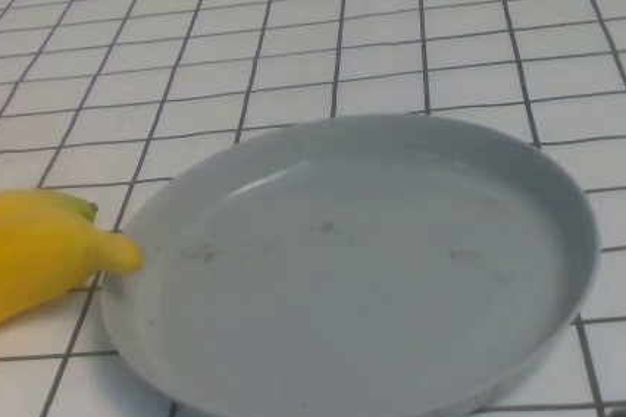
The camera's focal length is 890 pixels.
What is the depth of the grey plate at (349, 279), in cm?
33.1
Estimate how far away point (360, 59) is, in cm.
50.6
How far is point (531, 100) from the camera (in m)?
0.444
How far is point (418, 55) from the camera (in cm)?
50.0
